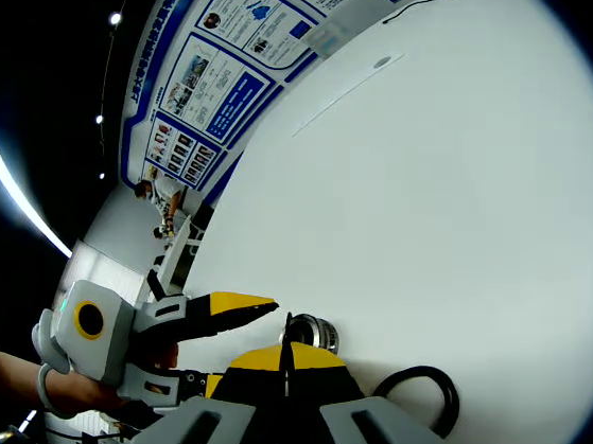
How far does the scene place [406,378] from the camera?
0.083 m

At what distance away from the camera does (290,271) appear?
22.0cm

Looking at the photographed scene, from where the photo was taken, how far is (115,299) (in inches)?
4.78

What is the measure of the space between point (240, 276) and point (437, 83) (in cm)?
35.9

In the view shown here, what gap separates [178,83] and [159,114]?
60.3cm

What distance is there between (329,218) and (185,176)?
3.563 metres

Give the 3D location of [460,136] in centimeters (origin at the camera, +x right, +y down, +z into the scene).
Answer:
(12.6, -6.8, 12.9)

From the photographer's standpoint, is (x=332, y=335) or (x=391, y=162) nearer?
(x=332, y=335)

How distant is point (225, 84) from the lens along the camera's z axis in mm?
1928

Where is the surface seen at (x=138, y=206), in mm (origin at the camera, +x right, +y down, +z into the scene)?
(-3109, -375, 3650)

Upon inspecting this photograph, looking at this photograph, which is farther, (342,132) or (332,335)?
(342,132)

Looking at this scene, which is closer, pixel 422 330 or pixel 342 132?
pixel 422 330

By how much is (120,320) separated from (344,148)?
28.8 cm

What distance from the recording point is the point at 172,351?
0.482 feet

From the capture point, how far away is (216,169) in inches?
118.27

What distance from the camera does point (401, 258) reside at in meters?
0.130

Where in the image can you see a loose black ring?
(420, 370)

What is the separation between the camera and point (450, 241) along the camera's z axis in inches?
4.23
